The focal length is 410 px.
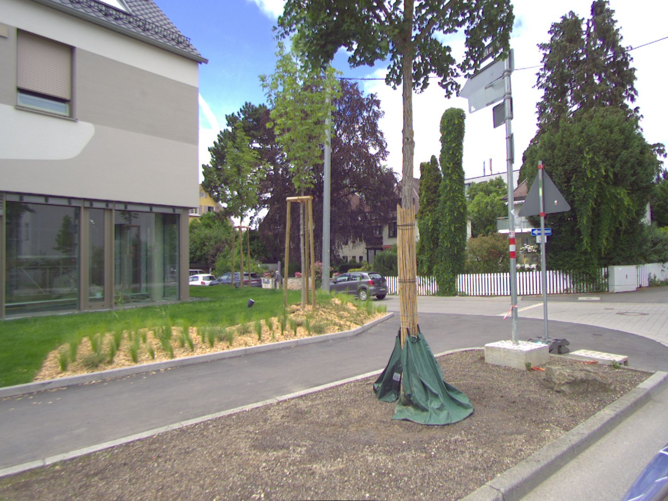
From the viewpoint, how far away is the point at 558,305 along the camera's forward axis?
47.3 ft

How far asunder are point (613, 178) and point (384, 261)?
1154 centimetres

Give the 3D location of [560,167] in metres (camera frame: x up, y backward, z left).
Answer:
(3.35, -17.20, -9.49)

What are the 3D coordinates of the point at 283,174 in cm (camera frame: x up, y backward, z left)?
(618, -3509, 429)

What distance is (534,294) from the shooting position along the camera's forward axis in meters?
18.8

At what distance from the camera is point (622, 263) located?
705 inches

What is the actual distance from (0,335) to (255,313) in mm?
3973

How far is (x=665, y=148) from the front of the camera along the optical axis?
2014 cm

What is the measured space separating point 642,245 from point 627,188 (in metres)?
3.52

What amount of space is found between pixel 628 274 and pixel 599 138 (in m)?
6.02

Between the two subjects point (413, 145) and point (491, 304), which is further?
point (491, 304)

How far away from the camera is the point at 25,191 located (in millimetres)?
9293

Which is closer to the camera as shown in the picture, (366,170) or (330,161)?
(330,161)

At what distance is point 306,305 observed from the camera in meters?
9.35

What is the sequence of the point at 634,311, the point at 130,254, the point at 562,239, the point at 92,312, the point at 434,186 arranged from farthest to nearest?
the point at 434,186 > the point at 562,239 > the point at 130,254 > the point at 634,311 > the point at 92,312

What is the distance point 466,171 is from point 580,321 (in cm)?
1213

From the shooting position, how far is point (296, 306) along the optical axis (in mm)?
8863

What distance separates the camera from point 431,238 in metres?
21.3

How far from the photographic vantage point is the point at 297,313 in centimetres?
853

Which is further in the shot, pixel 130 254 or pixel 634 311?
pixel 130 254

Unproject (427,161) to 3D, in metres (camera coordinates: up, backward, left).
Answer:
(4.47, -21.59, -4.91)

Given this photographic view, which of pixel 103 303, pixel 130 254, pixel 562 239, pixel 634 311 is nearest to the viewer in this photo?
pixel 103 303

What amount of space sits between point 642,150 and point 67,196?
20650 mm
